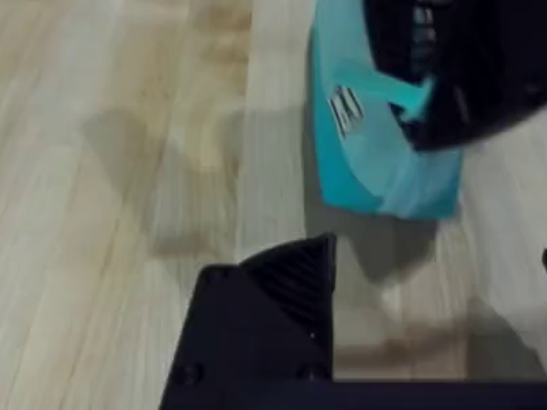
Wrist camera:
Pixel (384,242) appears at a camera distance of 11.0 inches.
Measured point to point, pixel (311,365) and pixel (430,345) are 6.3 inches apart.
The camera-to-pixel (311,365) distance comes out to 4.4 inches.
